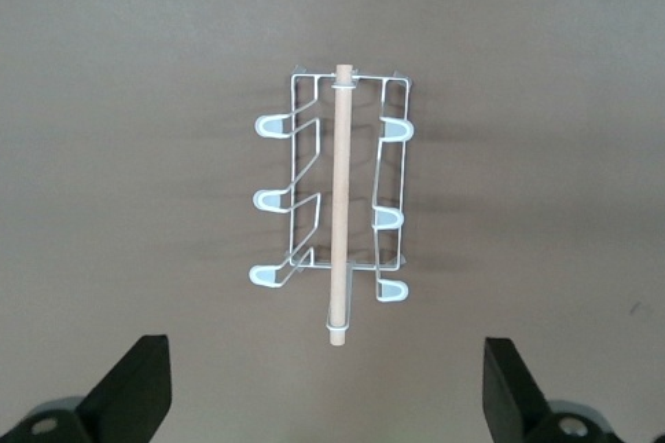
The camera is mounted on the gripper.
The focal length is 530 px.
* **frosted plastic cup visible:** false
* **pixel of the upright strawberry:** upright strawberry not found
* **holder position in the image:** <340, 193>
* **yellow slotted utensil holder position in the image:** no yellow slotted utensil holder visible
